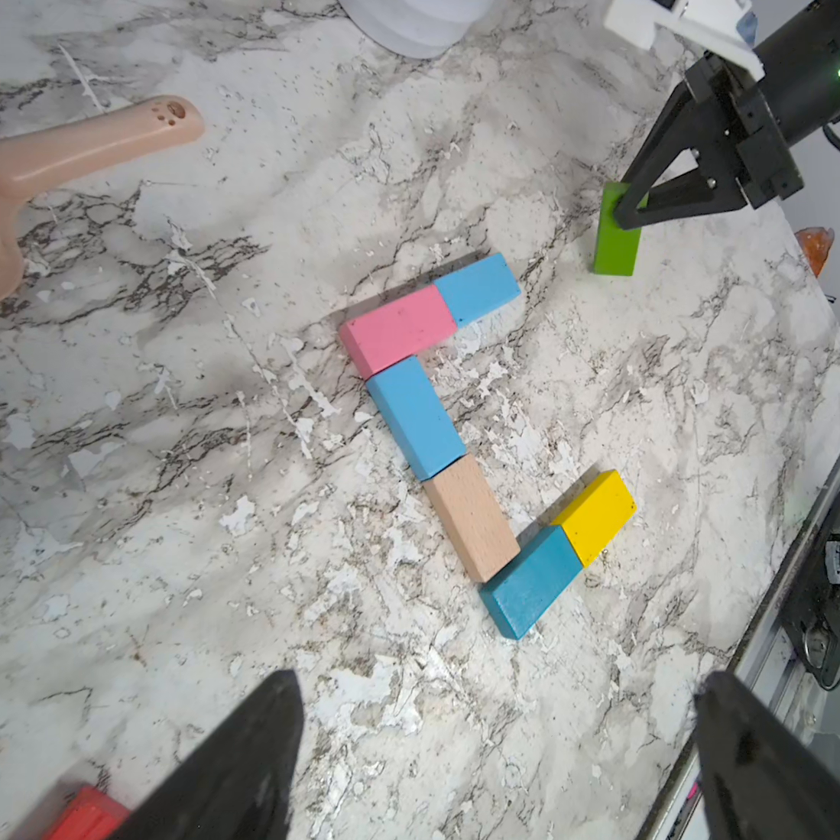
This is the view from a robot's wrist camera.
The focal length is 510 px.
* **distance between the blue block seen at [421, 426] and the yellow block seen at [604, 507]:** 0.132 metres
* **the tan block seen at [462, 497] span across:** 0.032 metres
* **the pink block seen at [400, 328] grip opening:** 0.029 metres
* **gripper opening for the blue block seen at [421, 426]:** 0.031 metres
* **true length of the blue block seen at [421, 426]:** 0.057 metres
